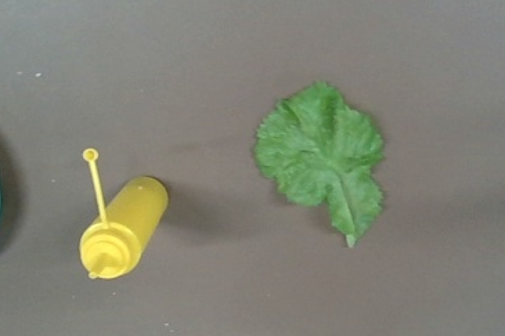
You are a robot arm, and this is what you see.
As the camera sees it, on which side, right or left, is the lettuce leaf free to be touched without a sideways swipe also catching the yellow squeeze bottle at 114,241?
right

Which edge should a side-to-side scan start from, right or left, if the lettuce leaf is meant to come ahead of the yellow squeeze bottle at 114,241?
right

